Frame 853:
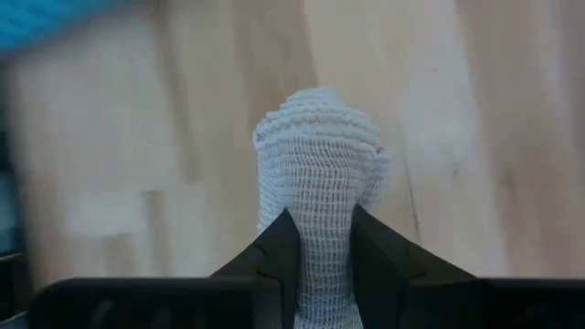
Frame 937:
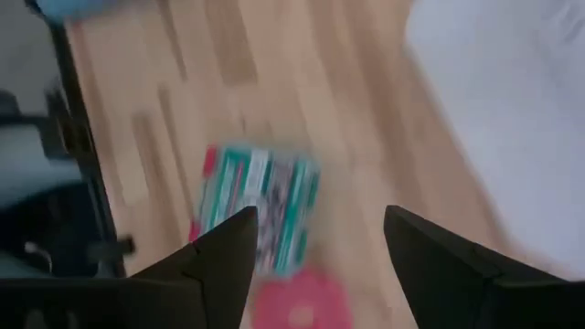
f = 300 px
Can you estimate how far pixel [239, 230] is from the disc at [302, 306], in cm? 34.2
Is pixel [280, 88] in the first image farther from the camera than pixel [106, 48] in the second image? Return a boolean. false
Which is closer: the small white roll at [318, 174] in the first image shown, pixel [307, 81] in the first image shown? small white roll at [318, 174] in the first image shown
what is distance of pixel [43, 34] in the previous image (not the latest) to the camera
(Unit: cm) 21.7
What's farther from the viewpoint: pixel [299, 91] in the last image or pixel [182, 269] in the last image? pixel [299, 91] in the last image
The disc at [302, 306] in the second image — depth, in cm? 38.3
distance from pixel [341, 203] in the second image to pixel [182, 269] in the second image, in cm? 34.1
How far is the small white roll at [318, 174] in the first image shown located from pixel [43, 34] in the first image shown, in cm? 24.8
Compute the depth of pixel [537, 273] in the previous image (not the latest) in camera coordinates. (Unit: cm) 16.5
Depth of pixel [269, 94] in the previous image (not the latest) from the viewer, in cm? 19.2
